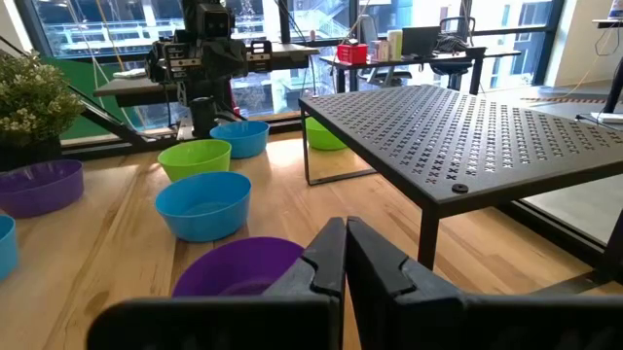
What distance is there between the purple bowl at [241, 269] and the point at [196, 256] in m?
0.082
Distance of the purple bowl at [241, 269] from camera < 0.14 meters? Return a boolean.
False
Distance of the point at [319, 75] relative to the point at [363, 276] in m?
3.427
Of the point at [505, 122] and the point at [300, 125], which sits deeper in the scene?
point at [300, 125]
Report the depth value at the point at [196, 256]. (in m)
0.359
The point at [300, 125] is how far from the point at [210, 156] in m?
0.251
